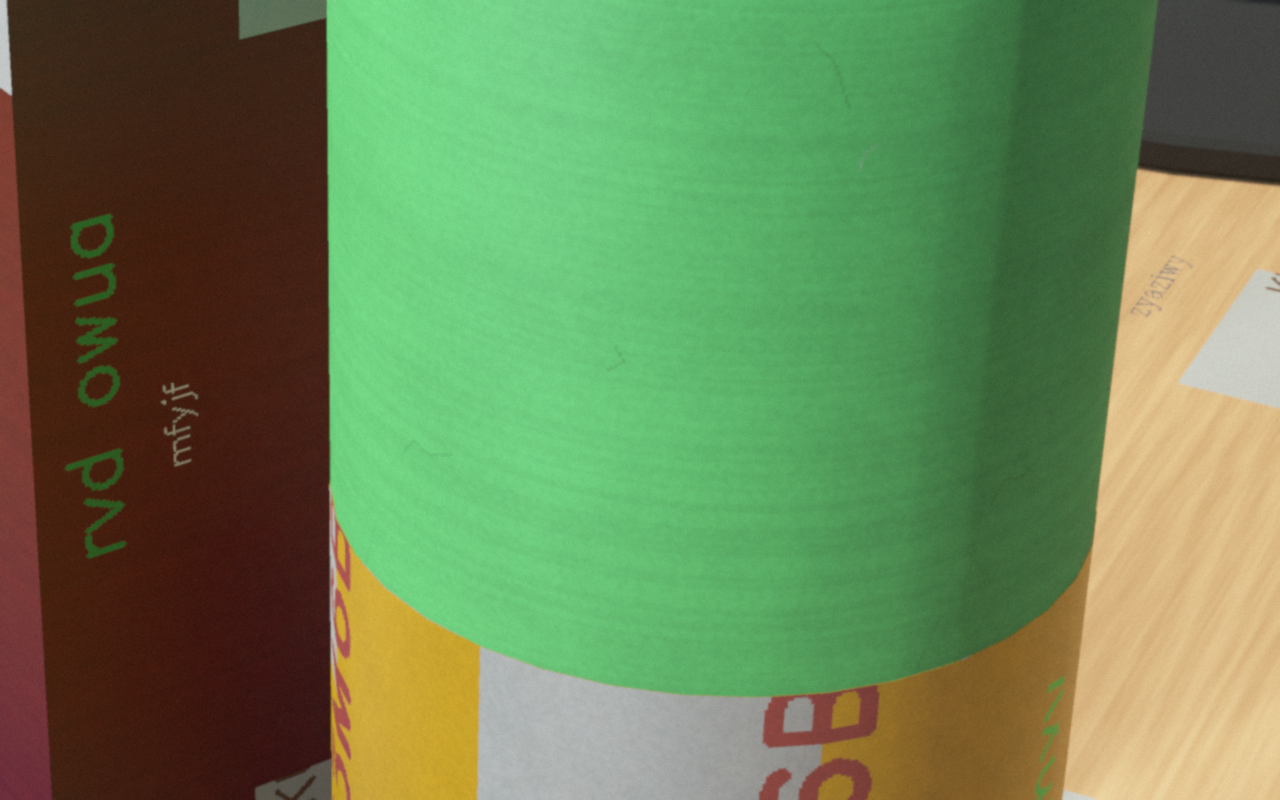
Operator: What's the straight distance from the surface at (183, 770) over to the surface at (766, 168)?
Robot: Approx. 0.177 meters
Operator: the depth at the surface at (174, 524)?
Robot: Approx. 0.454 meters
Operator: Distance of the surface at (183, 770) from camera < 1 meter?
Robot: Yes
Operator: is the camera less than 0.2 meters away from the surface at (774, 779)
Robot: No
